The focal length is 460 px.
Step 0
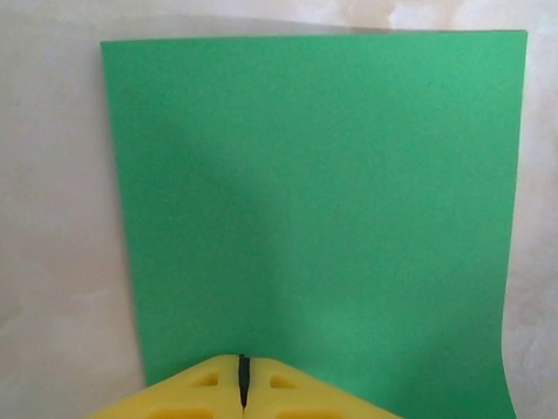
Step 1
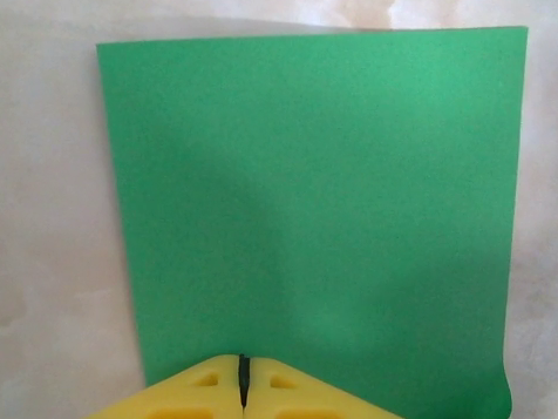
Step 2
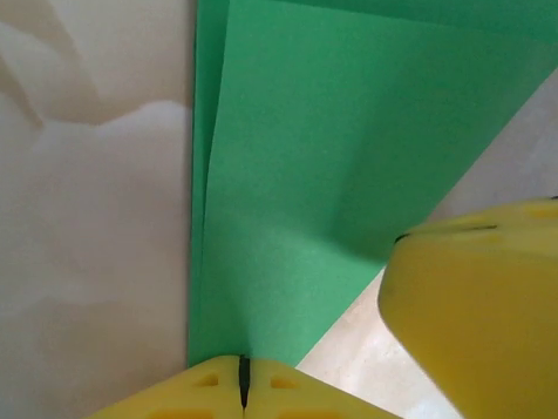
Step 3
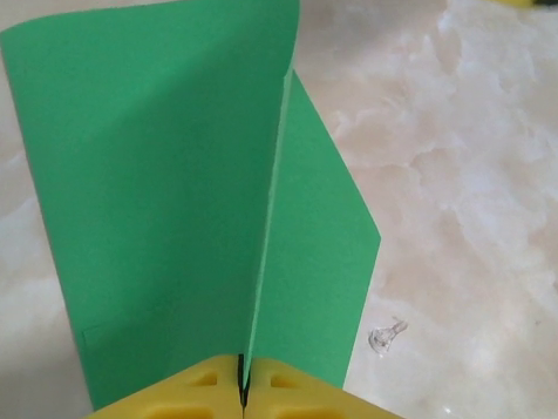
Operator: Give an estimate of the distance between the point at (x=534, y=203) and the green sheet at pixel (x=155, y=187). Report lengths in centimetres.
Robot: around 14.2 cm
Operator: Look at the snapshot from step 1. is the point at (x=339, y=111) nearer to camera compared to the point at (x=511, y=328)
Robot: yes
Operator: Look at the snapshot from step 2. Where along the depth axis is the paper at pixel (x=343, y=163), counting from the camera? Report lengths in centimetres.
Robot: around 9.3 cm
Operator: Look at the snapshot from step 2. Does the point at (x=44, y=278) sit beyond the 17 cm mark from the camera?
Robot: no
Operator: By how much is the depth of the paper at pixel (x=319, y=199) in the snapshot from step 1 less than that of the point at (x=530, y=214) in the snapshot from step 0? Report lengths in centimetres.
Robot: 3.1 cm
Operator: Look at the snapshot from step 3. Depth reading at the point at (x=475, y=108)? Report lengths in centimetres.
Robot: around 19.5 cm
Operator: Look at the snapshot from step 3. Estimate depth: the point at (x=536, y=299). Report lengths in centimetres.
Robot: around 16.1 cm
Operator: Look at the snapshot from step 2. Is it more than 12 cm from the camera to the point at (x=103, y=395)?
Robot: no
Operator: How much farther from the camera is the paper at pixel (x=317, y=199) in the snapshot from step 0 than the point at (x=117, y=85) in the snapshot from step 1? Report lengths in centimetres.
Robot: 2.1 cm
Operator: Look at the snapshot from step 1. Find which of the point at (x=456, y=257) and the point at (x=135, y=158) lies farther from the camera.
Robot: the point at (x=456, y=257)
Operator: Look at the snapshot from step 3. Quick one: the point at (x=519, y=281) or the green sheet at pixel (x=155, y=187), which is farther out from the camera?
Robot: the point at (x=519, y=281)
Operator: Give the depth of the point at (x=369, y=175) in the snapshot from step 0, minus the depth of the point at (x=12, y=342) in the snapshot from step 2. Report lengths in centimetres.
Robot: 2.9 cm
